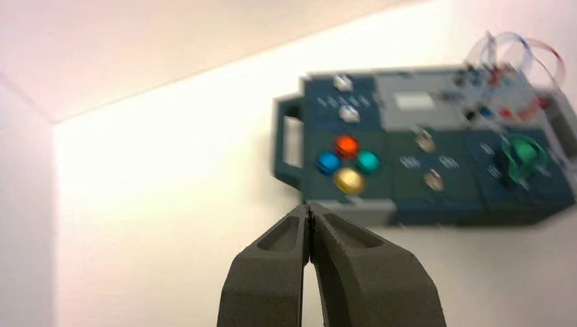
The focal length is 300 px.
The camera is 41.6 cm above the work surface.
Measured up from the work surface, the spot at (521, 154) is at 10.6 cm.
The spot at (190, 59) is 3.5 cm above the work surface.
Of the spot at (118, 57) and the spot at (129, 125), the spot at (129, 125) is lower.
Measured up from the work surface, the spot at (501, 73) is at 8.7 cm.
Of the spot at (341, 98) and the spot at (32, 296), the spot at (341, 98) is higher.
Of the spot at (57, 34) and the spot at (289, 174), the spot at (289, 174) is lower.
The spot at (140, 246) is 0.0 cm above the work surface.
